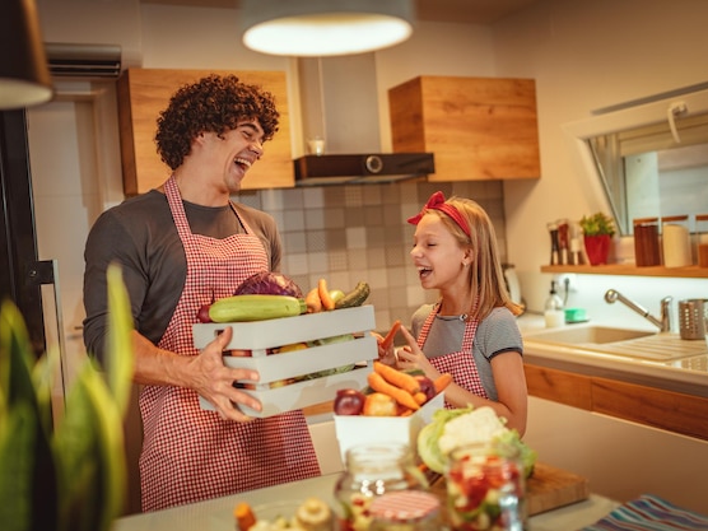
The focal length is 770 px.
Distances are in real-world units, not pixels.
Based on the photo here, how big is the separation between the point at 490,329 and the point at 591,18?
2.23m

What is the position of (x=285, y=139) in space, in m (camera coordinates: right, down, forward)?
(-0.29, -0.54, 3.30)

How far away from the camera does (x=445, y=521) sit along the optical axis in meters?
1.01

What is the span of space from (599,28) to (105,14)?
2.12 metres

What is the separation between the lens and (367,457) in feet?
3.00

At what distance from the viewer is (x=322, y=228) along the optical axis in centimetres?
377

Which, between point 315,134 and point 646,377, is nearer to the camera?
point 646,377

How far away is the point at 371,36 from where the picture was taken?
1244 millimetres

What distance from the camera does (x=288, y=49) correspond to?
4.14ft

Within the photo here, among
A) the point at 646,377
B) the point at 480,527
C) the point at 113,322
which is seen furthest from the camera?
the point at 646,377

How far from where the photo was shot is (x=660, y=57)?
317 centimetres

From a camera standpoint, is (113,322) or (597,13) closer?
(113,322)

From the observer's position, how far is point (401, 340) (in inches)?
143

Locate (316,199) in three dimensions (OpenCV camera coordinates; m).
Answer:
(-0.18, -0.32, 3.76)

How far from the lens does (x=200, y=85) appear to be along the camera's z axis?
6.17 feet

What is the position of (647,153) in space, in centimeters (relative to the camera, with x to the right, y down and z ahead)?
(123, -47, 324)

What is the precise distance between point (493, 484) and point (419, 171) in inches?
104

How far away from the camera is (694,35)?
3011 mm

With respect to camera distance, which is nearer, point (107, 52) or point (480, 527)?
point (480, 527)

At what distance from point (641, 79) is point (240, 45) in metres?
1.78

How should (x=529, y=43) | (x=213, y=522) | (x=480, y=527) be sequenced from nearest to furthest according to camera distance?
1. (x=480, y=527)
2. (x=213, y=522)
3. (x=529, y=43)

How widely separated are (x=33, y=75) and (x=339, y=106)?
2.75 meters

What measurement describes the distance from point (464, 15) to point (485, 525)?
11.2 ft
